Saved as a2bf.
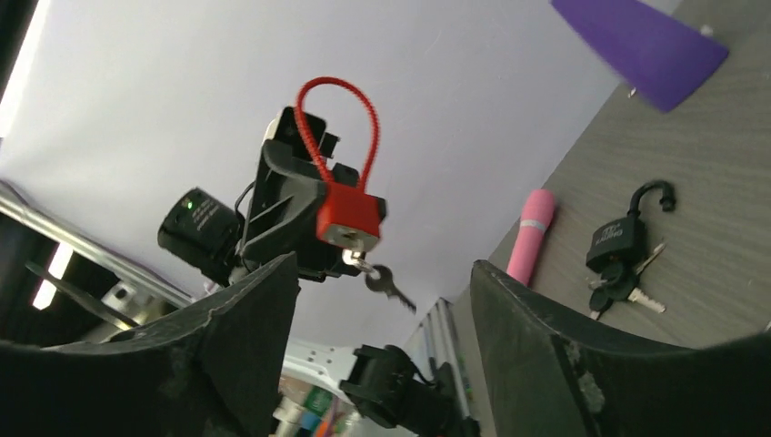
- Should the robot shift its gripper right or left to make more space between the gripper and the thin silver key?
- Left
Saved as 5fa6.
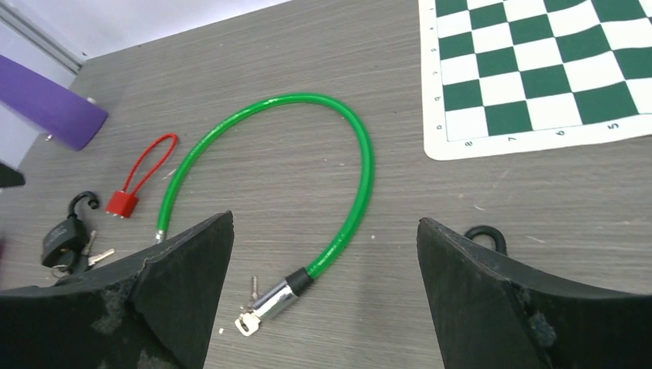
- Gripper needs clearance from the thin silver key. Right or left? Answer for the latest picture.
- Right
